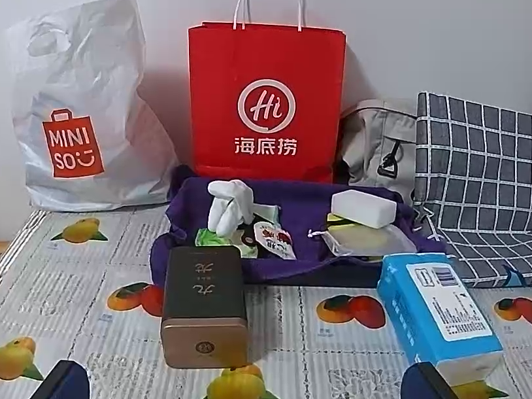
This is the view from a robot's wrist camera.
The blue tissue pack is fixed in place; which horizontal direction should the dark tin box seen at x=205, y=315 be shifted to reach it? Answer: right
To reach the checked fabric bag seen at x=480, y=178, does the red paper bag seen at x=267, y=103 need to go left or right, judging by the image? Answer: right
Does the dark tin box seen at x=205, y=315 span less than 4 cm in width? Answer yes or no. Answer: No
